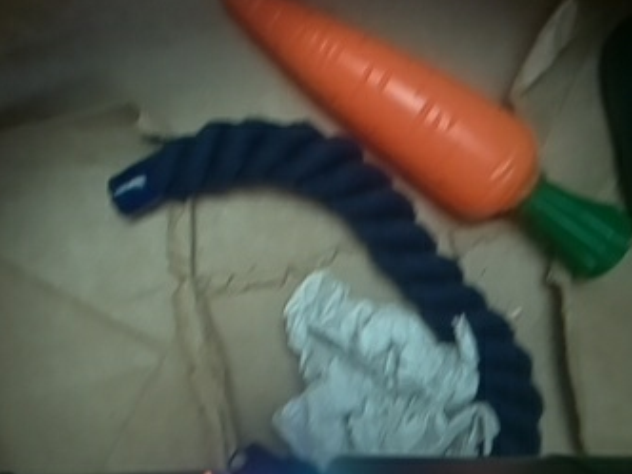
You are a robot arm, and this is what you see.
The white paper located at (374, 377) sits 18.0 cm from the camera.
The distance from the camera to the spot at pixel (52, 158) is 18.2 cm.
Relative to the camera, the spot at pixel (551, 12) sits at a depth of 19.5 cm.
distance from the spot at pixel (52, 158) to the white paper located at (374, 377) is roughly 11.5 cm
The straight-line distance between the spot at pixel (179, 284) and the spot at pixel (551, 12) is 13.7 cm.
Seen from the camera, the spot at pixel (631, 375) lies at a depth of 19.4 cm.
